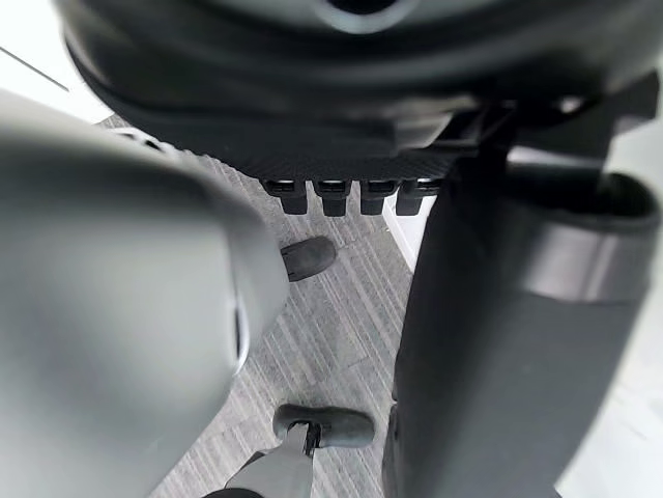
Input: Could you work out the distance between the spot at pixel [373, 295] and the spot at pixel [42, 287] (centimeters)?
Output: 54.2 cm
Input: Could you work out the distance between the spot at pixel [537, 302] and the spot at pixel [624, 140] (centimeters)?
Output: 16.6 cm
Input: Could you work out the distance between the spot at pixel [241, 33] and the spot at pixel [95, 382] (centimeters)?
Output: 8.1 cm
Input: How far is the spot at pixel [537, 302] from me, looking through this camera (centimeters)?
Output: 4.4 cm
